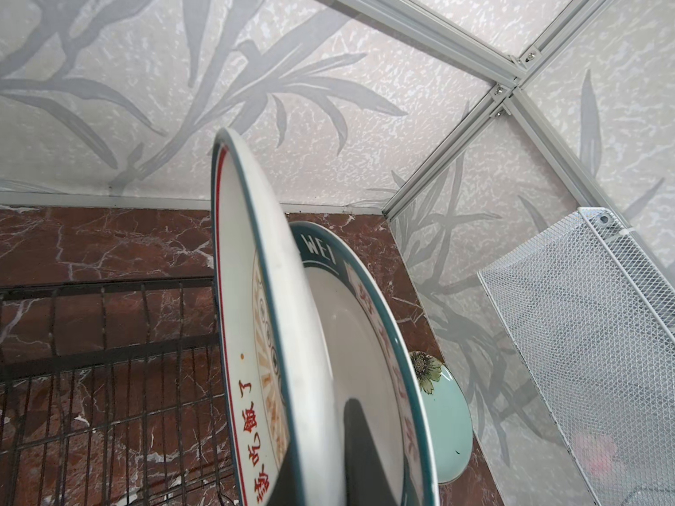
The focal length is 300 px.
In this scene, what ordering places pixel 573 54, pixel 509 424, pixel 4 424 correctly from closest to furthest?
pixel 4 424
pixel 573 54
pixel 509 424

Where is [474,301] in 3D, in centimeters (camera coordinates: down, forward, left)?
(9.7, 64.9, -29.7)

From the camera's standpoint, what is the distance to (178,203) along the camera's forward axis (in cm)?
52.4

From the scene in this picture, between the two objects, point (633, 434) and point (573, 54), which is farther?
point (573, 54)

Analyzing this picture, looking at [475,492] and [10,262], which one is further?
[475,492]

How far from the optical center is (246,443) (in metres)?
0.199

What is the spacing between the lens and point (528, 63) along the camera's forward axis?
0.507 m

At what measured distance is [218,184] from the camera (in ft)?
0.538

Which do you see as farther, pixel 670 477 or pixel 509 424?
pixel 509 424

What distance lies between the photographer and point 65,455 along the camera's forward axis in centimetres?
32.2

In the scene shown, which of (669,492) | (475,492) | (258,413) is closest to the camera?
(258,413)

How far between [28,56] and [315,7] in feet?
1.043

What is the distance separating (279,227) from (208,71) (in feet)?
1.331

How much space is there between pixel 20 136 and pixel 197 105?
218 millimetres

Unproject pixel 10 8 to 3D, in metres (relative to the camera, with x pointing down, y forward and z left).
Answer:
(-0.218, 0.277, 0.311)

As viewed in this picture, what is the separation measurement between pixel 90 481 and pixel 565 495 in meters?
0.712

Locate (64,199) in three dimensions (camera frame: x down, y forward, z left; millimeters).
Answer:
(-74, 438, 405)

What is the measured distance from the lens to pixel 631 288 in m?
0.421

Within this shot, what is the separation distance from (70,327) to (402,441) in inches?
17.69

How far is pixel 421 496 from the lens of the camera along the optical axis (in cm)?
9.6

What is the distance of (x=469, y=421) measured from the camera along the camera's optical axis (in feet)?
1.891

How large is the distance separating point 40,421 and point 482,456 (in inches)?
26.98

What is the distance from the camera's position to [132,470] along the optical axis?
13.51 inches
